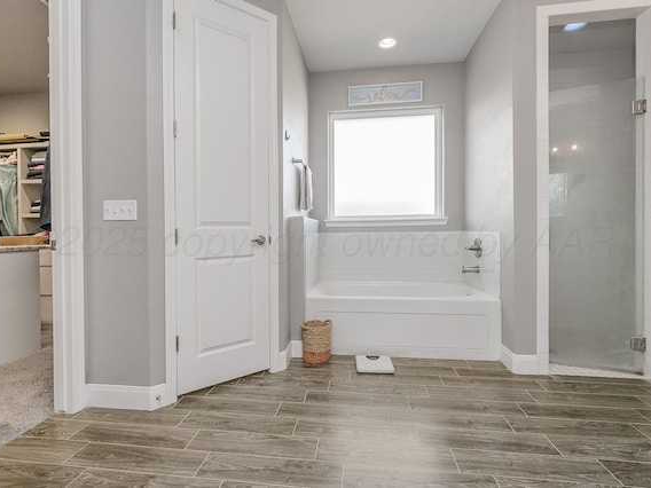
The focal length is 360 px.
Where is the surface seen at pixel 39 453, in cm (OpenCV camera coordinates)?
(-121, 88, 152)

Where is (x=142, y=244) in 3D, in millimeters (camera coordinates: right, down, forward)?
(-964, 3, 1904)

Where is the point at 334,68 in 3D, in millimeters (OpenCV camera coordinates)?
(86, -1811, 3756)

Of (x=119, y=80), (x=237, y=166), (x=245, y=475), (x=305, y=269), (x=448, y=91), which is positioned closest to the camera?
(x=245, y=475)

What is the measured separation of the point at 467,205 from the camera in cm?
365

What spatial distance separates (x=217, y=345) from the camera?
7.27 feet

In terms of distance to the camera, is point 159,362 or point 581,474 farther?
point 159,362

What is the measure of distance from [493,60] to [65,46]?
9.35 ft

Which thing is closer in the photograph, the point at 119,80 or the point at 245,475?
the point at 245,475

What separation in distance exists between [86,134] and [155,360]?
1.24 m

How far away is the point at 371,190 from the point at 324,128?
83cm

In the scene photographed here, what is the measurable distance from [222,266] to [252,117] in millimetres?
974

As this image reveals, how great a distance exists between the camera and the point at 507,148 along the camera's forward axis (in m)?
2.57

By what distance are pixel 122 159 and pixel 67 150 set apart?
0.25m

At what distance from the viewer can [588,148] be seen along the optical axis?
2.55 metres

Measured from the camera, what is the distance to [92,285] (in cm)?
192

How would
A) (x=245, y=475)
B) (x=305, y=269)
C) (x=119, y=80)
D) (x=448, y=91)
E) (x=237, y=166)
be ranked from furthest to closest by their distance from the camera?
1. (x=448, y=91)
2. (x=305, y=269)
3. (x=237, y=166)
4. (x=119, y=80)
5. (x=245, y=475)

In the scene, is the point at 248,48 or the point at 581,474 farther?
the point at 248,48

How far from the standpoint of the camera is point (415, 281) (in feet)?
12.2

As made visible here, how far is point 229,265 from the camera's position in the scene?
2258 millimetres

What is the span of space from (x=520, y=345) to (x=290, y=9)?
9.78ft

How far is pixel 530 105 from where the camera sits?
2433 millimetres

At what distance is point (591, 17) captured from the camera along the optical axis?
242 centimetres
